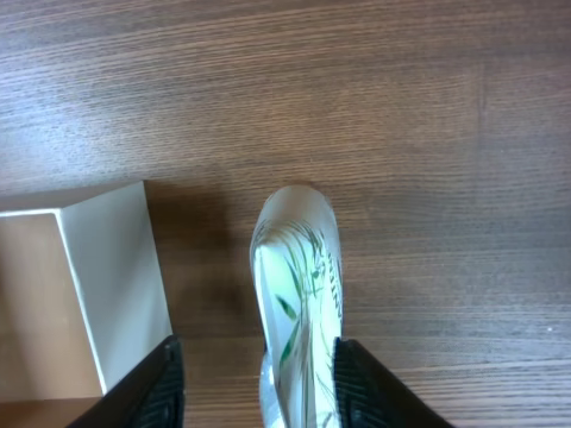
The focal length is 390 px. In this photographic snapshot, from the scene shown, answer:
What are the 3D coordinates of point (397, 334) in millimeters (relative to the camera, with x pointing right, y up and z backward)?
(87, -93, -302)

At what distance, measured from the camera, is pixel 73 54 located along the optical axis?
26.4 cm

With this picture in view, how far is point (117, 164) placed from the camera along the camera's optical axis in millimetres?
280

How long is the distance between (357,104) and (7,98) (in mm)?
254

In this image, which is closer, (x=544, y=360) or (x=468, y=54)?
(x=468, y=54)

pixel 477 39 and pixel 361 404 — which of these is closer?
pixel 361 404

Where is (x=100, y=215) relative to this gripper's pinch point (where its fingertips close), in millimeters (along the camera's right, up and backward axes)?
(-102, 33, -121)

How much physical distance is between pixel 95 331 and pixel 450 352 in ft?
0.837

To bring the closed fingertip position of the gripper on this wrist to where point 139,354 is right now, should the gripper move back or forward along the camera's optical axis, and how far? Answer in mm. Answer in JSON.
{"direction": "forward", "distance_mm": 151}

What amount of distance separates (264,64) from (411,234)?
0.159 meters

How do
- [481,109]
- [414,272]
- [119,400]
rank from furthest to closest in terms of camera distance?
[414,272]
[481,109]
[119,400]

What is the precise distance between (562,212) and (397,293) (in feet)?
0.415

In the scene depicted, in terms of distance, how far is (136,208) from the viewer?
10.44 inches

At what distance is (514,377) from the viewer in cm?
30.7

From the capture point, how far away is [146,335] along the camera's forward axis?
10.24 inches

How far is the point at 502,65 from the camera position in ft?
0.843

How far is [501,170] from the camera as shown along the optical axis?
272mm

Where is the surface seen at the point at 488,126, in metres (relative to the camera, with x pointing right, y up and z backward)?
(0.137, 0.059, -0.266)

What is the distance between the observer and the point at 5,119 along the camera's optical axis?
27.6 cm

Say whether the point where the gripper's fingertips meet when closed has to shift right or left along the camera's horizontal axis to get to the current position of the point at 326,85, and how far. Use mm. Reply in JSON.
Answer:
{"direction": "right", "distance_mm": 32}

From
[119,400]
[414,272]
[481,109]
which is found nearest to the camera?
[119,400]

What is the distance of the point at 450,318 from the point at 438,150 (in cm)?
12.7

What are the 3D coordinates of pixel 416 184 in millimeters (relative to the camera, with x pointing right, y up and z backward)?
(92, 21, -276)

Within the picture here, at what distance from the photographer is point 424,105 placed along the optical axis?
0.264m

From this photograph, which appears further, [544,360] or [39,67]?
[544,360]

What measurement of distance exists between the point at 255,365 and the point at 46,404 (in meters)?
0.185

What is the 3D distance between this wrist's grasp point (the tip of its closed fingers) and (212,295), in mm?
215
